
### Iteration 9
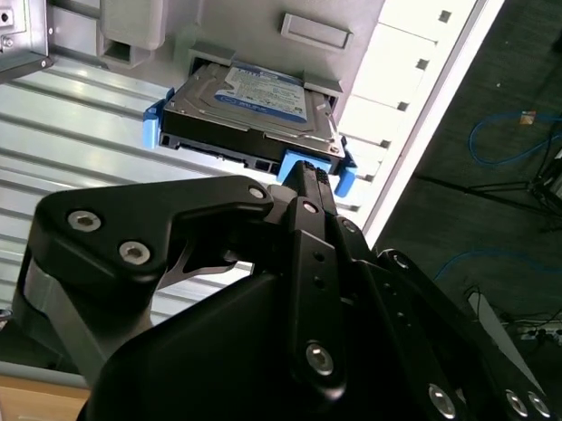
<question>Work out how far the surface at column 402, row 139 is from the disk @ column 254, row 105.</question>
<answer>The distance is about 0.19 metres.</answer>
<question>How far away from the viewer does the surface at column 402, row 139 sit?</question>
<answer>About 0.35 metres.</answer>
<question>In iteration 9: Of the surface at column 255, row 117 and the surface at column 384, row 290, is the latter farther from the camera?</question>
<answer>No.</answer>
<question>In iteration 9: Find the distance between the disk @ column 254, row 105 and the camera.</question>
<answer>0.22 metres from the camera.</answer>

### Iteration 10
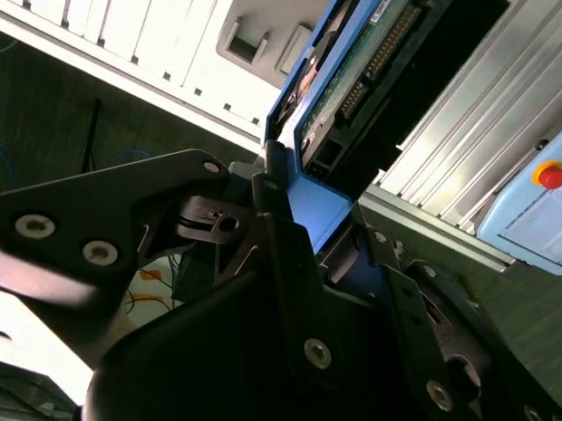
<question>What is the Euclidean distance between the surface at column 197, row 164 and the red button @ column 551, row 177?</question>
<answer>About 0.50 metres, straight-line.</answer>
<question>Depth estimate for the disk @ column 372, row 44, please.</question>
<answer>The depth is 0.12 metres.</answer>
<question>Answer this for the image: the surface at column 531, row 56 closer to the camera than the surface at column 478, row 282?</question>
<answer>Yes.</answer>
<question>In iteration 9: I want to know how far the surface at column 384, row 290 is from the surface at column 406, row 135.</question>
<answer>Best guess: 0.29 metres.</answer>
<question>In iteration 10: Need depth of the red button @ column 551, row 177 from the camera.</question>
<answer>Depth: 0.45 metres.</answer>
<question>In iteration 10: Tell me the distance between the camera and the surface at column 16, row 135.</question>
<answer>That's 1.33 metres.</answer>
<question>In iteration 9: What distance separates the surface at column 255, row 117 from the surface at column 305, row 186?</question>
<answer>Just about 0.08 metres.</answer>
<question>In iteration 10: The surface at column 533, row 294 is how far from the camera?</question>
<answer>The depth is 1.86 metres.</answer>
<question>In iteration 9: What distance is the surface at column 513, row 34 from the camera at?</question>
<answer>Maybe 1.03 metres.</answer>
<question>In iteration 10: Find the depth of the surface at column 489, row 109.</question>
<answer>It's roughly 0.46 metres from the lens.</answer>
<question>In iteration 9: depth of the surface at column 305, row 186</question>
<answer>Roughly 0.14 metres.</answer>
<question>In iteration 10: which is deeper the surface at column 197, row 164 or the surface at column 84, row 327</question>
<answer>Probably the surface at column 197, row 164.</answer>
